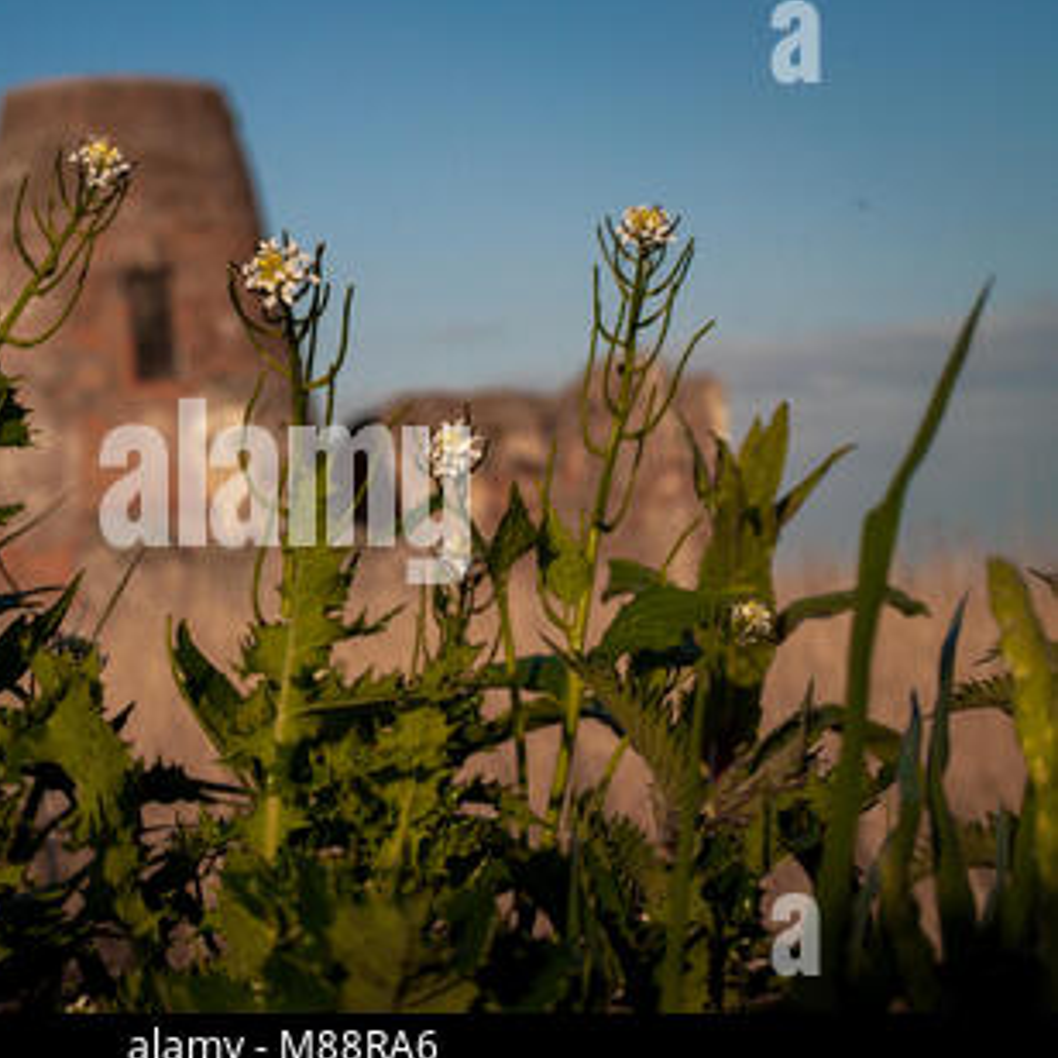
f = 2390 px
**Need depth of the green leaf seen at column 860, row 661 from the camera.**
65.4 cm

